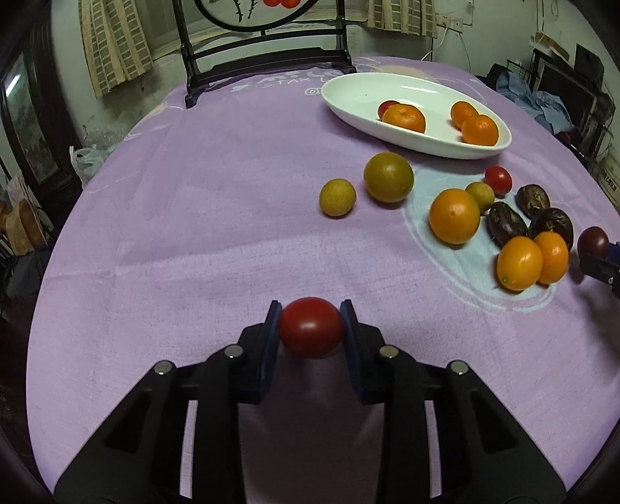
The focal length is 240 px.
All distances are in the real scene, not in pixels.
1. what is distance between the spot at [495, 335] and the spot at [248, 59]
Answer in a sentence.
Measured point to point, the spot at [495, 335] and the spot at [248, 59] are 0.592m apart.
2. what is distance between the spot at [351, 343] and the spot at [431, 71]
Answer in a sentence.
Measured point to point, the spot at [351, 343] and the spot at [431, 71] are 0.634m apart.
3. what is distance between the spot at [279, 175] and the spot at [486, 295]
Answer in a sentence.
Measured point to point, the spot at [279, 175] and the spot at [486, 295] are 0.185m apart.
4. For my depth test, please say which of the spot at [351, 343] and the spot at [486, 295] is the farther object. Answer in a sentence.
Seen from the camera, of the spot at [351, 343] and the spot at [486, 295] the further one is the spot at [486, 295].
